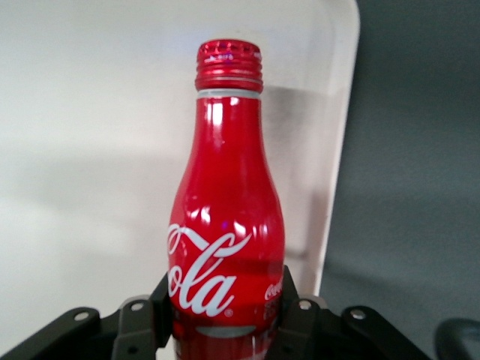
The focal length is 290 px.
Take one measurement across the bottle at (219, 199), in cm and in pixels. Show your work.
Physical span ≈ 4.0 cm
Edges: (175, 199), (277, 199)
Span in the image = 277 - 175 = 102 px
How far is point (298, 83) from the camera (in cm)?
17.2
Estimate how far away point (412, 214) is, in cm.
17.4
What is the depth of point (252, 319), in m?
0.107
